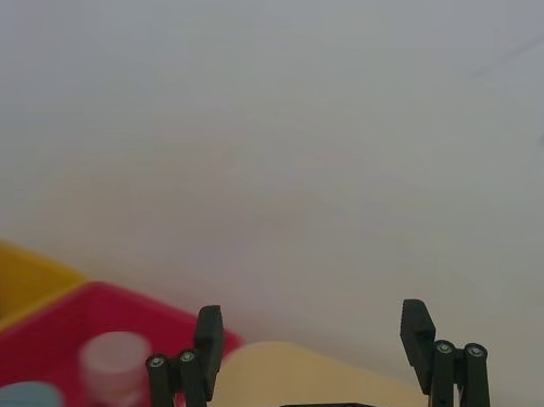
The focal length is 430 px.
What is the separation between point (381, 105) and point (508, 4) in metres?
0.112

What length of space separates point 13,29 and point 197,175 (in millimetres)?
229

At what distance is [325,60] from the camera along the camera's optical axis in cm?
35.5

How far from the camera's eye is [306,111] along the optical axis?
1.223 ft

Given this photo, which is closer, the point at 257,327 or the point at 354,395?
the point at 354,395

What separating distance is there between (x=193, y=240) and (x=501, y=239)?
29.1 cm

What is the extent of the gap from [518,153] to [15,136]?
496 mm

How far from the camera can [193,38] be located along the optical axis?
15.14 inches

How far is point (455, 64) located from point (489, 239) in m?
0.149

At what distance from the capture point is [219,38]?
377mm

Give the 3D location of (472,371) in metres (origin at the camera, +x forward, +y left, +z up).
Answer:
(0.130, -0.064, -0.054)

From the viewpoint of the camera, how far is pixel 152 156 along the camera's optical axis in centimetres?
43.0

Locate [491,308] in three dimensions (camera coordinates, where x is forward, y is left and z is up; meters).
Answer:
(0.372, -0.199, -0.096)

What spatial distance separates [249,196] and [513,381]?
0.306 m

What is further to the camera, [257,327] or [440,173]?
[257,327]

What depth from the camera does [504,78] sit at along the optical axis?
1.027 feet

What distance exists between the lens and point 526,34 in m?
0.299

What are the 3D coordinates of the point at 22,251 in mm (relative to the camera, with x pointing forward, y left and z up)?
(502, 287, -55)

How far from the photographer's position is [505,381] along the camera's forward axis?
1.265 ft

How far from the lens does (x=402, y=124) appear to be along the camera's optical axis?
350 millimetres
